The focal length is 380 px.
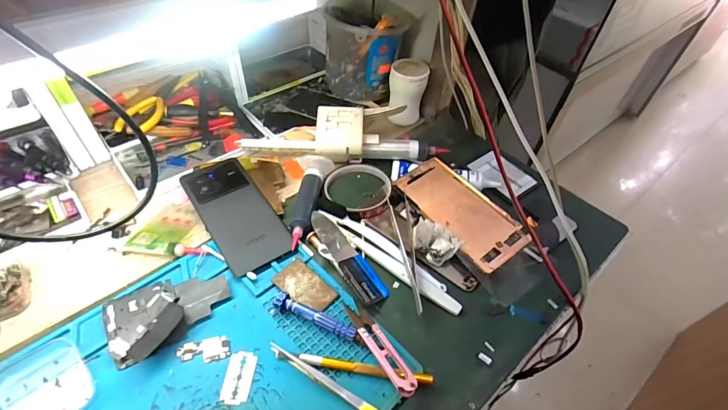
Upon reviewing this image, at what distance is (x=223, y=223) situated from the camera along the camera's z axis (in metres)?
0.426

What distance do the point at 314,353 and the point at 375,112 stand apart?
0.315 metres

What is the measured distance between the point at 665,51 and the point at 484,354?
2095 mm

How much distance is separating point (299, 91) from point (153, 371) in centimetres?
44.3

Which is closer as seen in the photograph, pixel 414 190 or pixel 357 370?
pixel 357 370

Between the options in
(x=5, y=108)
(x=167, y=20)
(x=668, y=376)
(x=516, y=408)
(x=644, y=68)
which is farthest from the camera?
(x=644, y=68)

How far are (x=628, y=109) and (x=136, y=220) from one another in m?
2.436

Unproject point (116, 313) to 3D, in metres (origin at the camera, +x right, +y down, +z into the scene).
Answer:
(-0.226, 0.100, 0.351)

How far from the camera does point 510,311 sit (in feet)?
1.266

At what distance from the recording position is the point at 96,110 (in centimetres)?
53.1

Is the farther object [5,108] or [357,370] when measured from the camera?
[5,108]

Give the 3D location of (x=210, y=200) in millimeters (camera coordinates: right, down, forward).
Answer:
(-177, -5, 443)

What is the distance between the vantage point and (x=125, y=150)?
50.6 cm

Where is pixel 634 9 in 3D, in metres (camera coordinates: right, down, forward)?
(0.707, -0.511, 1.004)

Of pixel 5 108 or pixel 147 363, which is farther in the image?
pixel 5 108

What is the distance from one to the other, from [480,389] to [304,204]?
0.260 metres

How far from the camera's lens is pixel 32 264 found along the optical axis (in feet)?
1.269

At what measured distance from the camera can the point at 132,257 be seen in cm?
40.5

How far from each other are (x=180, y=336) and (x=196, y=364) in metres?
0.032

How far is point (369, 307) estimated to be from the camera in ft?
1.234

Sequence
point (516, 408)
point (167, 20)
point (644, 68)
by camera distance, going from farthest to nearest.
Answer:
1. point (644, 68)
2. point (516, 408)
3. point (167, 20)

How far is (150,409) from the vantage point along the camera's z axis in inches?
12.20

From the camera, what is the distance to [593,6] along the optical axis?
923 mm
